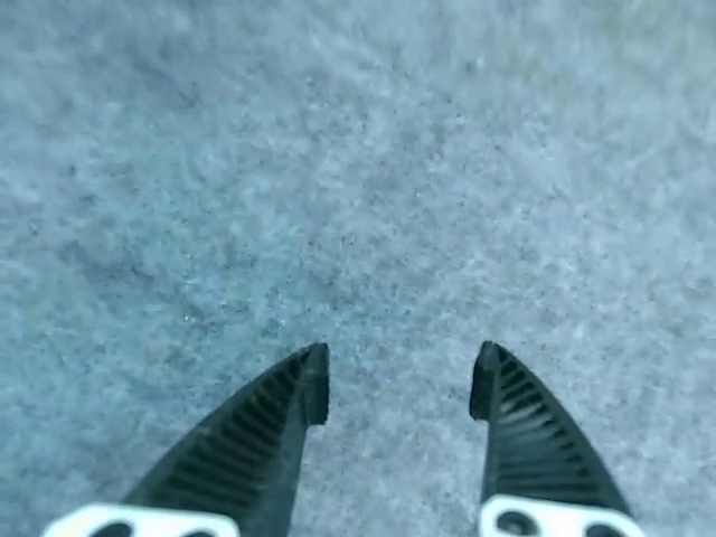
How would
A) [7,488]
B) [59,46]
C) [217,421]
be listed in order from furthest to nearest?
1. [59,46]
2. [7,488]
3. [217,421]

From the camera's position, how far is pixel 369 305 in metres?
0.146

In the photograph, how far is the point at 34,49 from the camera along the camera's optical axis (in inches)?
5.82

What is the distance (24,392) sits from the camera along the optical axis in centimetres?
13.3

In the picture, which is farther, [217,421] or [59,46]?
[59,46]

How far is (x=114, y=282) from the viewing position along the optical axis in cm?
14.0

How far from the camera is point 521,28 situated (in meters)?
0.169

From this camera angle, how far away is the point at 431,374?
145 millimetres

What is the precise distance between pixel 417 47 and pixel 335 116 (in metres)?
0.037

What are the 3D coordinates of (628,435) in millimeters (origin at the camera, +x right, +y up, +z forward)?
(76, -49, 150)

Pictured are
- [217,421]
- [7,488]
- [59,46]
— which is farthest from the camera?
[59,46]

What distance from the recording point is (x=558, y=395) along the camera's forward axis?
150 mm

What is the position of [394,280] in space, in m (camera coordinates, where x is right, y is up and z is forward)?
(0.007, -0.003, 0.148)

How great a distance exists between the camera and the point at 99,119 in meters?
0.147

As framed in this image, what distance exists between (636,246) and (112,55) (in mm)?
170

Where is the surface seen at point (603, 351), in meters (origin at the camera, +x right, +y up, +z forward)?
(0.070, -0.025, 0.153)

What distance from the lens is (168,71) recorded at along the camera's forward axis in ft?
0.497

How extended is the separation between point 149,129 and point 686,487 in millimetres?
191

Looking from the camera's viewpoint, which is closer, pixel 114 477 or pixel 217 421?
pixel 217 421

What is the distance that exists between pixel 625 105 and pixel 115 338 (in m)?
0.173

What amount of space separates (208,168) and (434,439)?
0.334 feet

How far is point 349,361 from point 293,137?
0.228 ft

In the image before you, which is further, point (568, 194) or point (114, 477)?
point (568, 194)
